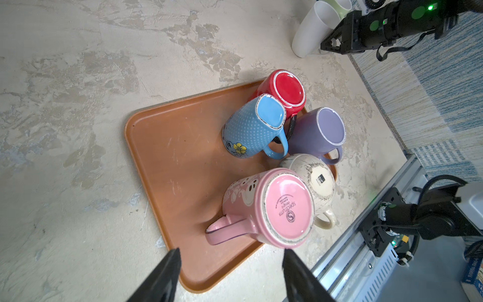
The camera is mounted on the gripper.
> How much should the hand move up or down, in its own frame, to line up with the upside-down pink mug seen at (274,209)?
59 millimetres down.
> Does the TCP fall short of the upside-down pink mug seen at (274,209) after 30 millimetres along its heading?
Yes.
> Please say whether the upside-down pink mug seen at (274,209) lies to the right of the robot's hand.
Yes.
